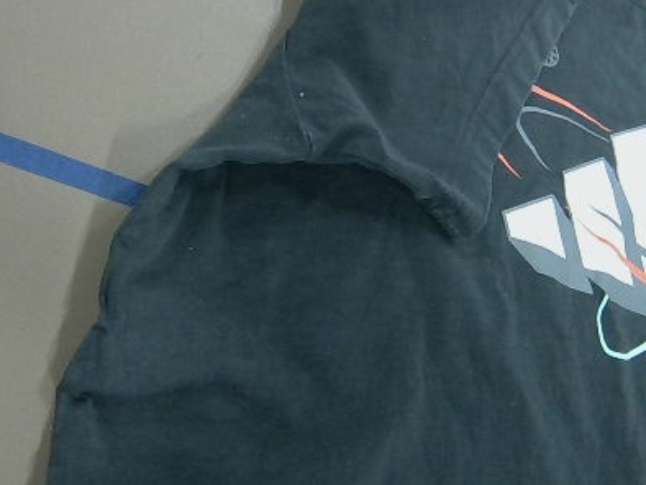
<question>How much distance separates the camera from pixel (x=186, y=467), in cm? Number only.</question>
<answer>26.3</answer>
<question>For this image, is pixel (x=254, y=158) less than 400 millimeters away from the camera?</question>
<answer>yes</answer>
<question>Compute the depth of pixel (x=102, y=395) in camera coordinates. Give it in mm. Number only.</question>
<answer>253</answer>
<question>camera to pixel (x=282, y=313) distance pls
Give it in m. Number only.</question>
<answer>0.294</answer>
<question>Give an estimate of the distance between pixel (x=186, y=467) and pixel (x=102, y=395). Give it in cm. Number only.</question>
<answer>3.8</answer>
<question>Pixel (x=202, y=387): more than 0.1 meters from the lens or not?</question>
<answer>yes</answer>
